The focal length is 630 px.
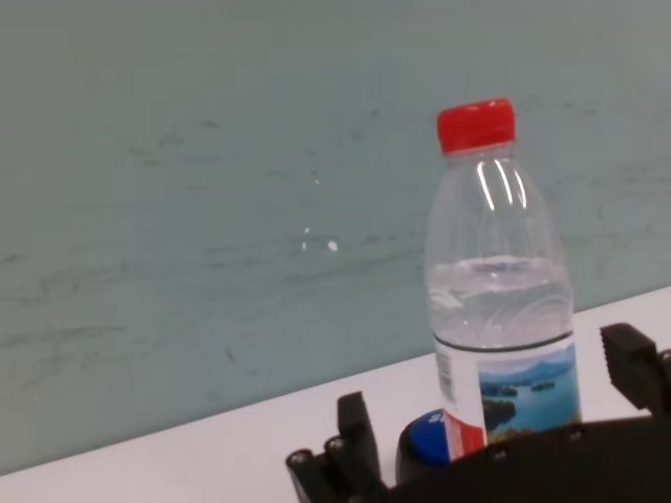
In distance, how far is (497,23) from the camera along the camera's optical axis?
0.57m

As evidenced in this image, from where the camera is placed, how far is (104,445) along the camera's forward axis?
50.7 cm

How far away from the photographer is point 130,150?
0.48 meters

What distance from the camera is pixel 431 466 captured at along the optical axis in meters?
0.35

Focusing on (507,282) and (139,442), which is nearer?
(507,282)

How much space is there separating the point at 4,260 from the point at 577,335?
494 millimetres

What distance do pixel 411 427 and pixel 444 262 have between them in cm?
15.4

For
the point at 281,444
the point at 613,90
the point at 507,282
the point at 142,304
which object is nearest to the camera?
the point at 507,282

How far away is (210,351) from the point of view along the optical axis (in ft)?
1.72

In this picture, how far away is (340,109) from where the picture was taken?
0.53 metres

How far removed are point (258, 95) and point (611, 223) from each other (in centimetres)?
39.4

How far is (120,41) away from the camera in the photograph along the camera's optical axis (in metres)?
0.46

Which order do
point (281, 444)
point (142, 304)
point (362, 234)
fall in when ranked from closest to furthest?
point (281, 444)
point (142, 304)
point (362, 234)

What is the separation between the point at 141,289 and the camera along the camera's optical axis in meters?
0.50

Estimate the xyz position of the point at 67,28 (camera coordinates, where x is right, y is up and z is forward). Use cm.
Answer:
(-19.3, 16.5, 44.7)

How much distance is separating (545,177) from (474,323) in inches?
15.79

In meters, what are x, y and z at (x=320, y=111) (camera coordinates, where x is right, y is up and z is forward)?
(-0.019, 0.127, 0.526)

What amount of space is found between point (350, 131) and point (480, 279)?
30.5cm

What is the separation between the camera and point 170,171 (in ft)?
1.61

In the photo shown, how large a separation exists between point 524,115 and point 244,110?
270 millimetres

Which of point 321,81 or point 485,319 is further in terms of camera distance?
point 321,81

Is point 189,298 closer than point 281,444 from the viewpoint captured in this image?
No

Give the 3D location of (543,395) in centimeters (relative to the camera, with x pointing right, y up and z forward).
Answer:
(8.2, -5.5, 26.1)
